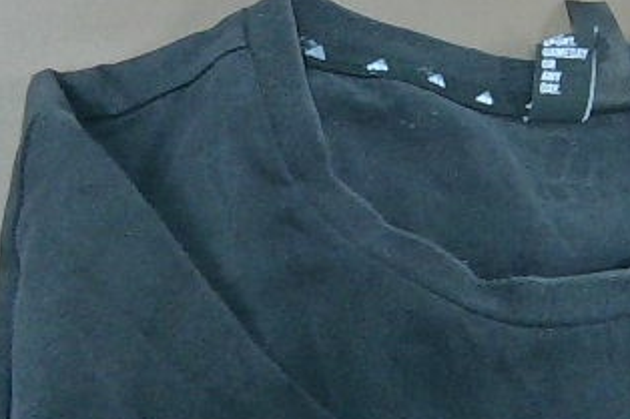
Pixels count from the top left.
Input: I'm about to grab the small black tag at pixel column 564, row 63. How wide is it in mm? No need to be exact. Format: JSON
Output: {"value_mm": 21}
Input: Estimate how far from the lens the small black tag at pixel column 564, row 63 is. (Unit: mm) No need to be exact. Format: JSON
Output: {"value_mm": 323}
